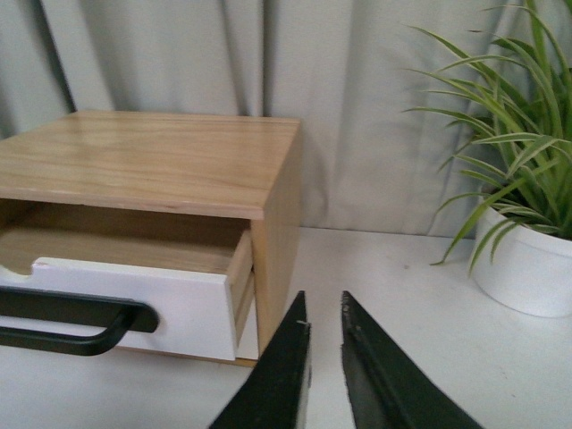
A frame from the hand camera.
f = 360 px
Question: Estimate the camera's range to the spot at (509, 324). Answer in a sentence.
Answer: From the lens, the spot at (509, 324) is about 45.4 centimetres away.

Question: How far does the drawer seen at (133, 303) sit from the spot at (372, 239)? Answer in a sentence.
Answer: As the crow flies, the spot at (372, 239) to the drawer seen at (133, 303) is 44.7 centimetres.

Question: Depth estimate for the drawer seen at (133, 303), please. Answer in a sentence.
Answer: Along the camera's viewing axis, the drawer seen at (133, 303) is 24.7 centimetres out.

Question: Camera-to-spot at (212, 43) range? Answer in a sentence.
Answer: From the look of it, the spot at (212, 43) is 47.5 centimetres from the camera.

